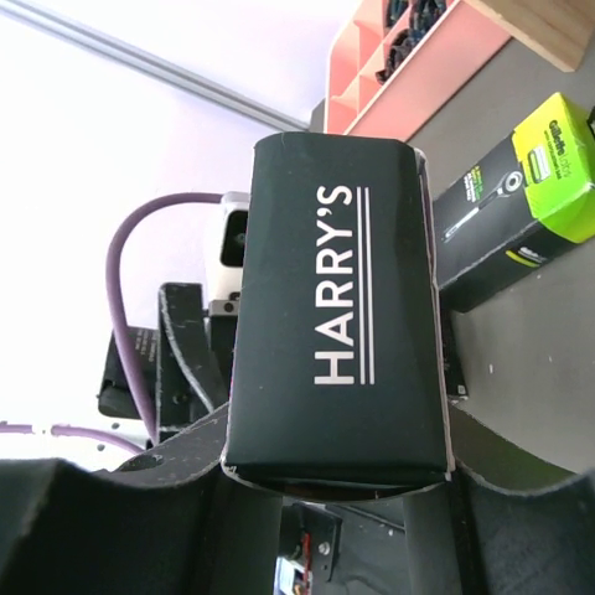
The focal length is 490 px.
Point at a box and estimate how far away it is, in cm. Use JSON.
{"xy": [546, 191], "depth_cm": 35.7}
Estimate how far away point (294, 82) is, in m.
0.972
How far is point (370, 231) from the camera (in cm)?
8.2
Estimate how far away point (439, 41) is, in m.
0.512
